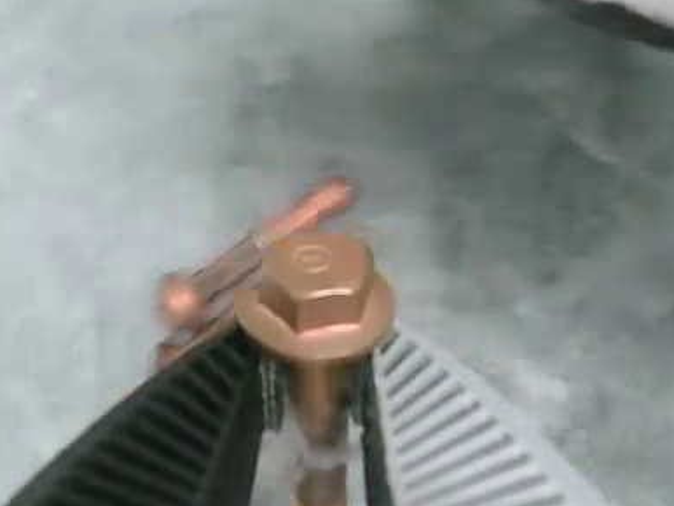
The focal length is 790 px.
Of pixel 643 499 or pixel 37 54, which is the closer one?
pixel 643 499

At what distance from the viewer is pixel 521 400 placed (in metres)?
0.236

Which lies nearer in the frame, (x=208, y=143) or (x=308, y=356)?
(x=308, y=356)

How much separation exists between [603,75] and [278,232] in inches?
4.11

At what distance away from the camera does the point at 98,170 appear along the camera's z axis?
271 mm

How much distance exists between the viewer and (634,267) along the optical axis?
21.7 centimetres

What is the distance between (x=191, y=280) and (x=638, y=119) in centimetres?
14.4

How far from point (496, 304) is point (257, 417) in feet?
0.417

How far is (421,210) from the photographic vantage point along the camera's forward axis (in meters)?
0.233

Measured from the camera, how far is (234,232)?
0.257 m

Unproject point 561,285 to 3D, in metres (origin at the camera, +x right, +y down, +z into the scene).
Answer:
(0.063, 0.009, 0.225)

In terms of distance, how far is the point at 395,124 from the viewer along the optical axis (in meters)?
0.230

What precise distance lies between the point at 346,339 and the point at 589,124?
12.6cm

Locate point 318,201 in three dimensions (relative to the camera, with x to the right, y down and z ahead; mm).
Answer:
(-6, -16, 240)

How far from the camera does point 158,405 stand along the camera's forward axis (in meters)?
0.107

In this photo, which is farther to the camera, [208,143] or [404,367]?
[208,143]

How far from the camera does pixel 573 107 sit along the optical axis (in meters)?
0.213

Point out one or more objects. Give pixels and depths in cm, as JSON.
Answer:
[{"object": "copper bolt", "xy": [315, 297], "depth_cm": 11.3}]
